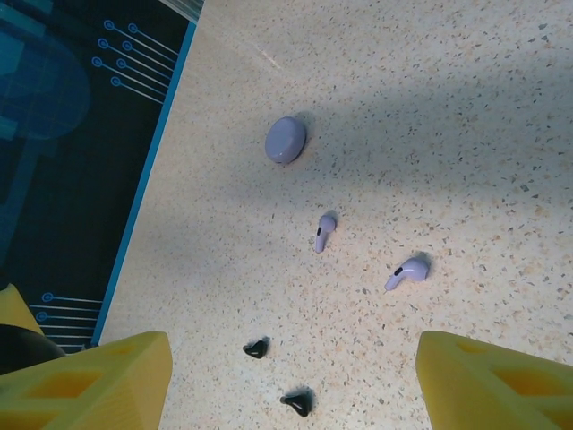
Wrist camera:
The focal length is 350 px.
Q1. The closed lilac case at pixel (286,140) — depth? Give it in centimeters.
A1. 34.7

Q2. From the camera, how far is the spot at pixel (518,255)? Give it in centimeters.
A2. 19.7

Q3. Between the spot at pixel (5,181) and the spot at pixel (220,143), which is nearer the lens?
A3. spot at pixel (220,143)

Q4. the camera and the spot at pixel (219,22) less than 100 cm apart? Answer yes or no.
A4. yes

